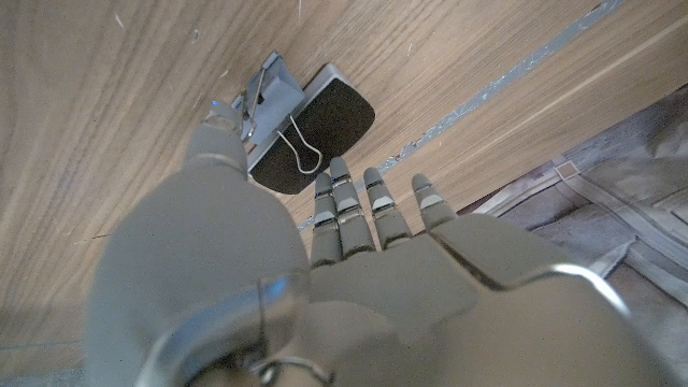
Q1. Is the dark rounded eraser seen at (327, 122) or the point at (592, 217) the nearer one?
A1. the dark rounded eraser seen at (327, 122)

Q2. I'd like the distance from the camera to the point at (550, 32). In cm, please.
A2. It's roughly 21.0 centimeters from the lens.

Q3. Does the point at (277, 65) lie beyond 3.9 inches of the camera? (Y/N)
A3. Y

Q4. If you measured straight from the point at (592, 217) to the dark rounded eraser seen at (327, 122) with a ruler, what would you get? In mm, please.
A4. About 448 millimeters.

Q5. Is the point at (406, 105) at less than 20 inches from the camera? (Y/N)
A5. Y

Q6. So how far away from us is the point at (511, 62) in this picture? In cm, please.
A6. Approximately 22.4 centimeters.

